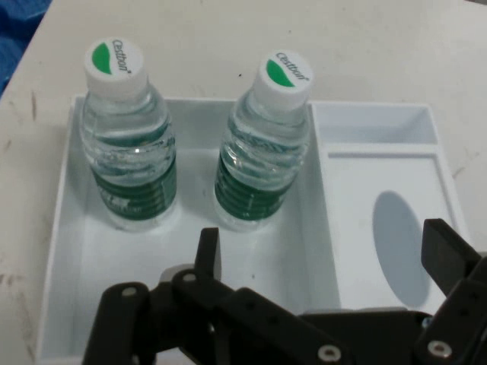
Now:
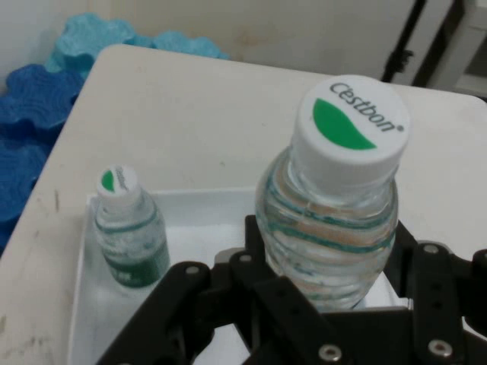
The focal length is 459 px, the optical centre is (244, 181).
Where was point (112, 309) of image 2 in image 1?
[103, 244]
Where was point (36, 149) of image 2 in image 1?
[9, 43]
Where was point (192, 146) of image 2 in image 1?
[205, 51]
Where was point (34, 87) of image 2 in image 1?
out of view
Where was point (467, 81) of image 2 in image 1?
out of view
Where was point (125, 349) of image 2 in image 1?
on the gripper
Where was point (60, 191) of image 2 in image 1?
[38, 94]
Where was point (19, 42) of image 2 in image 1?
out of view
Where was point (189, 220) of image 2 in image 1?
[203, 139]
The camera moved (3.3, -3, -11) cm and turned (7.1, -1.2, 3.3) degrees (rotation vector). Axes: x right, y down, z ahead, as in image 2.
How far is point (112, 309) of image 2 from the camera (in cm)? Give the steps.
In image 1: (103, 244)
Lens distortion: small
With the camera's turn undone = (103, 244) rotated by (-7.1, 1.2, -3.3) degrees = (115, 311)
Shift in x = 115 - 112 = 3 px, too small to triangulate
Depth by eye ≈ 48.6 cm
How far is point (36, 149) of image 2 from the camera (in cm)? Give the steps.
In image 1: (9, 43)
Lens distortion: small
With the camera's turn undone = (9, 43) rotated by (-7.1, 1.2, -3.3) degrees = (21, 117)
Shift in y = 117 - 149 = -32 px
Pixels from centre = 117 - 181 = -64 px
Depth = (focal length × move down - pixels from centre × move ahead) / shift = (459 × (-3) - (-64) × (-11)) / (-32) = (-1377 - 704) / (-32) = -2081 / (-32) = 65.0 cm
